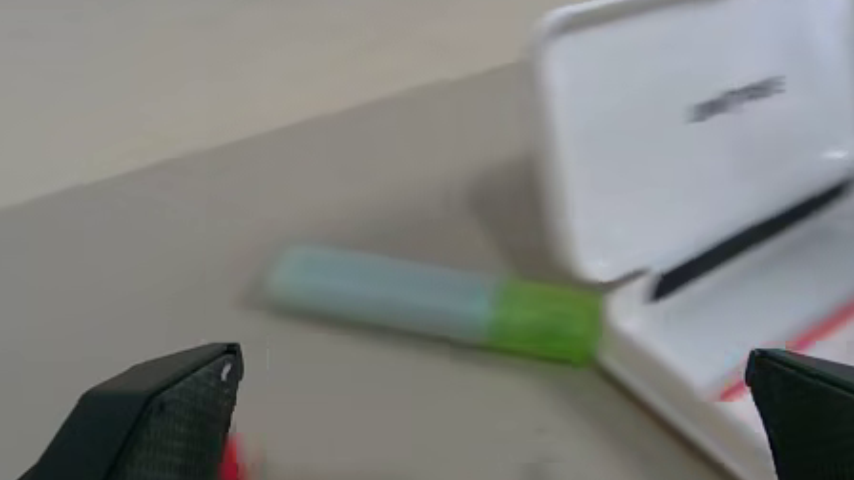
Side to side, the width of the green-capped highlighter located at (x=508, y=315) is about 23 mm.
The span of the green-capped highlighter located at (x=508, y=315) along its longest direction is 109 mm.
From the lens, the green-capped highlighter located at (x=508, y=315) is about 237 mm away.
